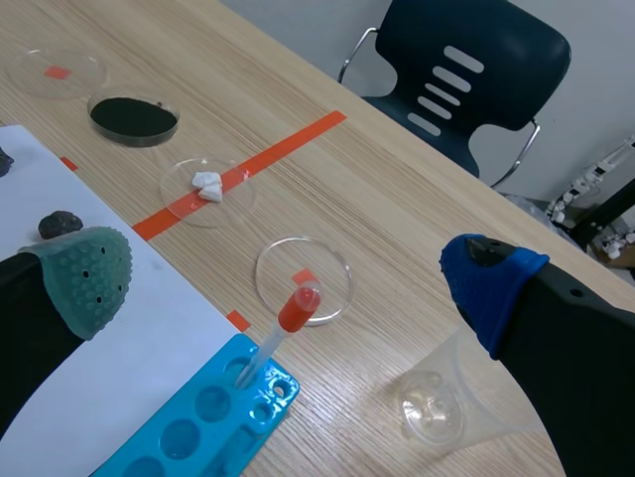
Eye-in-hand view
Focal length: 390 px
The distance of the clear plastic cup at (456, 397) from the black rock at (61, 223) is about 31.5 cm.
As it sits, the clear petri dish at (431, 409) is 5.8 cm tall.
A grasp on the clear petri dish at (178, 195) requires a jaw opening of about 9.0 cm.
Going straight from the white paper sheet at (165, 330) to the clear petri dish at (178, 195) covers 13.8 cm.
